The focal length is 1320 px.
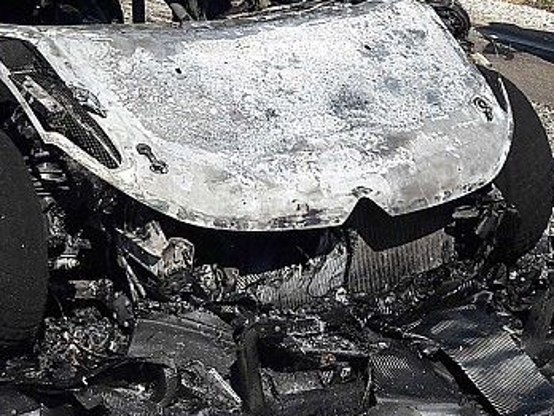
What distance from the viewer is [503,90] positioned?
4782 millimetres

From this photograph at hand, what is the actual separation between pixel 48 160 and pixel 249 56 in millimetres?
764

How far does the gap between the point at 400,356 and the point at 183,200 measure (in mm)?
836

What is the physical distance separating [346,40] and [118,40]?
80 cm

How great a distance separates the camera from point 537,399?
406cm

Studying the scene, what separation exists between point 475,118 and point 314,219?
2.79ft

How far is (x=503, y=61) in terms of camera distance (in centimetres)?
885

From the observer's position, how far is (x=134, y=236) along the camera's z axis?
379 cm

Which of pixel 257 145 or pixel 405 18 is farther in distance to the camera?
pixel 405 18

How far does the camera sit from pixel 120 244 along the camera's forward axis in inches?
152

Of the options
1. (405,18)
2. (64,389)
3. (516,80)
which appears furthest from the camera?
(516,80)

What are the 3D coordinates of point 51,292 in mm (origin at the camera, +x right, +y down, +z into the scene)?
(-684, 258, 3998)

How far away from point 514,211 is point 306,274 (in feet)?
2.74

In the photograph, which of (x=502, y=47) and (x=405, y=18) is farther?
(x=502, y=47)

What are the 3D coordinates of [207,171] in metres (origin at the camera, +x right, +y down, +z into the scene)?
(-0.20, -0.10, 3.77)

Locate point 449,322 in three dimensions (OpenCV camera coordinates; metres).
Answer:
(0.53, 0.35, 4.15)

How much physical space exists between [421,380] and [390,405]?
0.16 metres

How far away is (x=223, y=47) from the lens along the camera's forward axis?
435 centimetres

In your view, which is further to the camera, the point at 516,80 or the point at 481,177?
the point at 516,80

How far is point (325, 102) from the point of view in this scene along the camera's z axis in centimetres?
417

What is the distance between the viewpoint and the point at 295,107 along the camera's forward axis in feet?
13.5

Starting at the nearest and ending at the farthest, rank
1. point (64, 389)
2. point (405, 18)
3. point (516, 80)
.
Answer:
point (64, 389)
point (405, 18)
point (516, 80)

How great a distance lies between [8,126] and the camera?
13.7ft
